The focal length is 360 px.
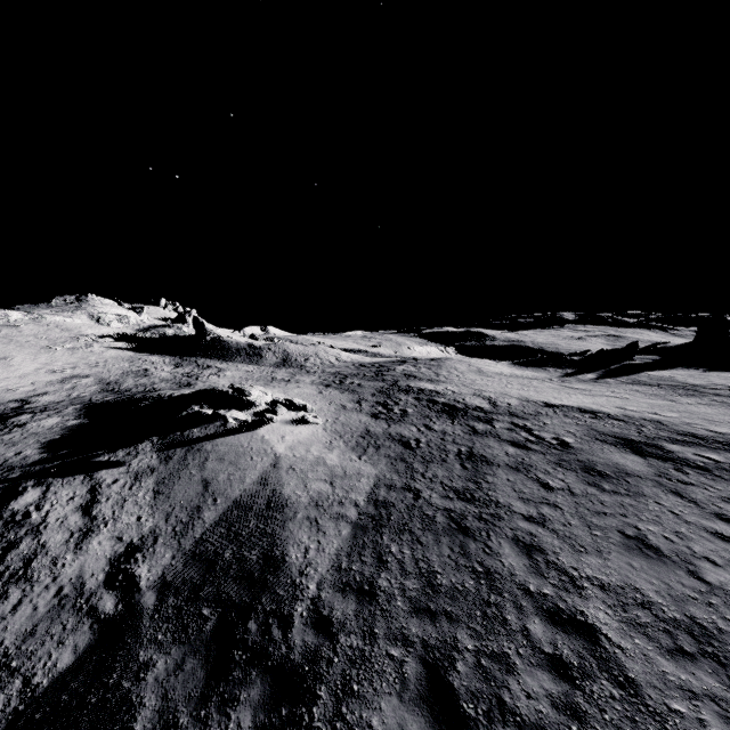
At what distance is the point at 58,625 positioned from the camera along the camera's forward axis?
24.7 ft

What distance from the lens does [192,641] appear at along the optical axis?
7082 millimetres

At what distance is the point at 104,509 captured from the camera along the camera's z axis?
1072cm

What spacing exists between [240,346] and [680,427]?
144 feet

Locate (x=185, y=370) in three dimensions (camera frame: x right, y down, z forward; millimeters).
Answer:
(-18995, 543, 38594)

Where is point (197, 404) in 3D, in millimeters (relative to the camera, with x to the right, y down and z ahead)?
(-7726, 1819, 16875)

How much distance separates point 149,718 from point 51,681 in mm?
2465

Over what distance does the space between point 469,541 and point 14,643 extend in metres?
9.66

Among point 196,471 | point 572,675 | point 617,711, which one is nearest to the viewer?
point 617,711

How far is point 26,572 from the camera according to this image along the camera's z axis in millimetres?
8508

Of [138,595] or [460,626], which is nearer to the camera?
[460,626]

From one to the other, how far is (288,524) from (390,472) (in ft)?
13.6

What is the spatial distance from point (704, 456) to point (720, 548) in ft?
20.4

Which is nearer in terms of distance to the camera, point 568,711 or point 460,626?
point 568,711

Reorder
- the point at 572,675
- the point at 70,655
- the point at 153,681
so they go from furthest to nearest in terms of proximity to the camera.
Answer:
the point at 70,655 > the point at 153,681 > the point at 572,675

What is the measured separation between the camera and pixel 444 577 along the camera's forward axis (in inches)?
314

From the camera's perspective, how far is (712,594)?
6.92 m

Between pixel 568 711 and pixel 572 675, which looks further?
pixel 572 675

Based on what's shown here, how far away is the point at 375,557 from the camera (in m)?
8.87

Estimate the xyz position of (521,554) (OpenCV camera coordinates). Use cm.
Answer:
(362, 438, 841)

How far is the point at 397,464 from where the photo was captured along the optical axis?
1346 centimetres

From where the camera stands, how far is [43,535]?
9492 millimetres

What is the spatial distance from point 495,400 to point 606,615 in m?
15.4
